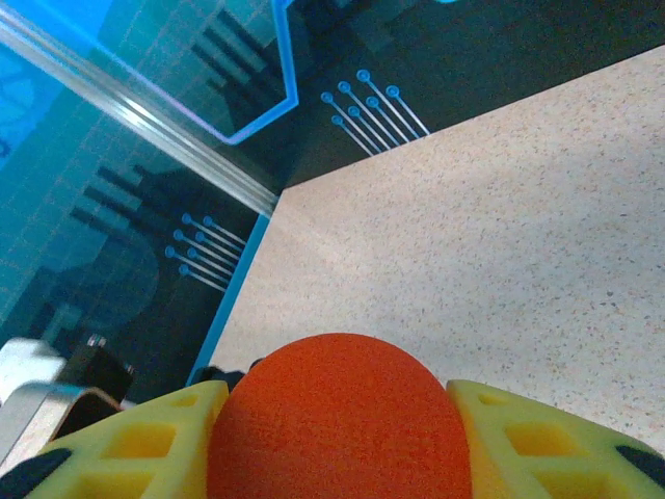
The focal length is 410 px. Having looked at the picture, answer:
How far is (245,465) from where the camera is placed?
0.240ft

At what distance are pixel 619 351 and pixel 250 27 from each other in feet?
1.721

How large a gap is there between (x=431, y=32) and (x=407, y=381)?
18.08 inches

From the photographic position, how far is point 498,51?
1.427 ft

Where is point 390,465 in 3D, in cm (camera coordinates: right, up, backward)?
(1.0, -3.8, -7.2)

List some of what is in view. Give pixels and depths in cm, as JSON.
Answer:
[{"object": "round orange cap", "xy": [338, 416], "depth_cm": 7.7}]

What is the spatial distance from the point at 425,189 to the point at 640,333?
0.296m

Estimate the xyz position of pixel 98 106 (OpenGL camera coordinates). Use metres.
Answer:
(-0.412, 0.257, -0.704)

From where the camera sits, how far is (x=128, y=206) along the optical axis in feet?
2.378

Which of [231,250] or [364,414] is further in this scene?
[231,250]

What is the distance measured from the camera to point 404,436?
75 mm

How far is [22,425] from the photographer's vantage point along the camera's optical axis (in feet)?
0.345

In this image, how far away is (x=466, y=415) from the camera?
0.263 ft

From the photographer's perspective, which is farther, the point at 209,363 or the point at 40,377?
the point at 209,363

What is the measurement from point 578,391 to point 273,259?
530 millimetres

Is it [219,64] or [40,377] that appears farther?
[219,64]

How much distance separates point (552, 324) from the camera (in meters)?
0.324

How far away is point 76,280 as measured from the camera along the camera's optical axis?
66.0 centimetres
